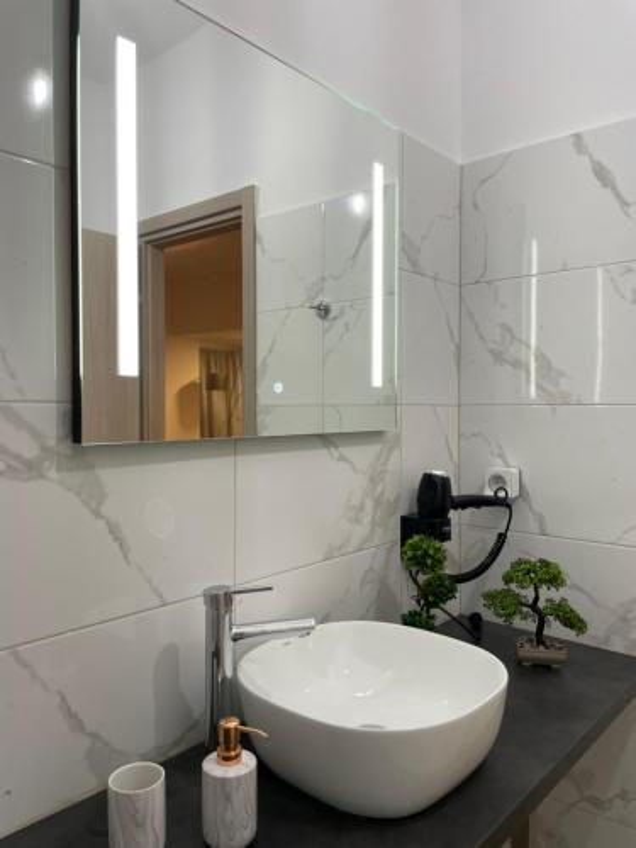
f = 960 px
[request] Is the black wall-mounted hair dryer farther from the camera than the white oval vessel sink? (Y/N)
[reply] Y
[request] Which is at a greater distance from the camera, the spot at pixel (608, 580) or the gold pump on dispenser at (233, 740)?
[reply] That would be the spot at pixel (608, 580).
[request] closer one? the vertical led light strip at (126, 206) / the spot at pixel (606, 275)
[reply] The vertical led light strip at (126, 206) is nearer the lens.
[request] Find the depth of the spot at pixel (72, 202). Answer in metres.
[reply] Maybe 1.35 m.
[request] What's the distance from my viewpoint to the spot at pixel (585, 302)? Answer in metres.
[reply] 1.93 m, roughly.
[request] How far is the black wall-mounted hair dryer at (441, 516) located from the gold pump on dispenser at (233, 740)? Answer in metres.
[reply] Close to 0.77 m.
